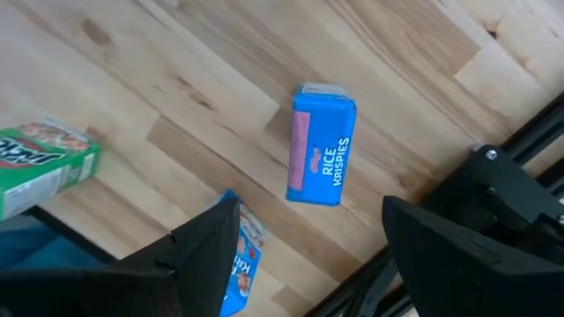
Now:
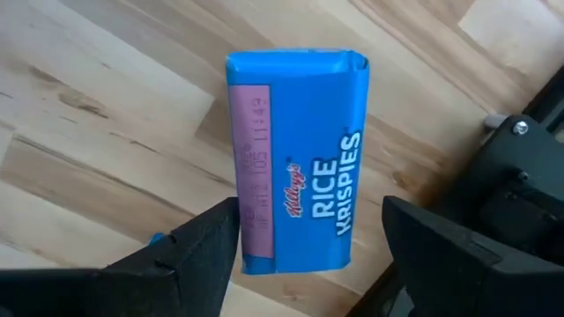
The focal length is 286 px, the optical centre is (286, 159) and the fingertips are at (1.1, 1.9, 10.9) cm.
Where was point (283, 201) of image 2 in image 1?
[309, 164]
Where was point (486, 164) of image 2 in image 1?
[464, 177]
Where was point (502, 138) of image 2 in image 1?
[477, 160]
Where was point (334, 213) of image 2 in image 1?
[332, 174]
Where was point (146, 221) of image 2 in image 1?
[223, 179]
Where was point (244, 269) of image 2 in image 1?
[286, 196]
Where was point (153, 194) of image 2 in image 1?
[231, 162]
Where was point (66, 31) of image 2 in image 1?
[202, 58]
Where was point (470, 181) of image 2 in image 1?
[450, 188]
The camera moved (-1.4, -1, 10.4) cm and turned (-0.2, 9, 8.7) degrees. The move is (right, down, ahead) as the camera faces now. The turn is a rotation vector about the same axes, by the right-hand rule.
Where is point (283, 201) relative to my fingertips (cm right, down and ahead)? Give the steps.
In image 1: (309, 164)
Lens distortion: small
Without the rotation = (309, 164) rotated by (0.2, -9, -8.7) degrees = (265, 163)
Disparity in y = 163 − 201 = -38 px
Pixels from centre = 163 − 159 = 4 px
Depth = (focal length × move down − pixels from centre × move ahead) ÷ disparity = (286 × (-1) − 4 × 10.4) ÷ (-38) = (-286 − 41.6) ÷ (-38) = -327.6 ÷ (-38) = 8.6 cm
Right of the camera = (x − centre x) × depth ÷ focal length = (283 − 286) × 8.6 ÷ 286 = -0.1 cm
Down from the camera = (y − centre y) × depth ÷ focal length = (201 − 159) × 8.6 ÷ 286 = 1.3 cm
Offset = (right, down, depth) − fingertips = (-0.1, 1.3, 8.6) − (1.1, 1.9, 10.9) = (-1.2, -0.6, -2.3) cm
Between the fingers? maybe
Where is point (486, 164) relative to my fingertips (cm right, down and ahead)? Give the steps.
In image 1: (464, 177)
Lens distortion: small
Without the rotation = (464, 177) rotated by (0.2, -9, -8.7) degrees = (407, 153)
Disparity in x = 407 − 486 = -79 px
Pixels from centre = 407 − 286 = 121 px
Depth = (focal length × move right − pixels from centre × move ahead) ÷ disparity = (286 × (-1.4) − 121 × 10.4) ÷ (-79) = (-400.4 − 1258.4) ÷ (-79) = -1658.8 ÷ (-79) = 21.0 cm
Right of the camera ≈ 14.9 cm
Down from the camera ≈ 0.4 cm
Offset = (right, down, depth) − fingertips = (14.9, 0.4, 21.0) − (1.1, 1.9, 10.9) = (13.8, -1.5, 10.1) cm
Between the fingers? no
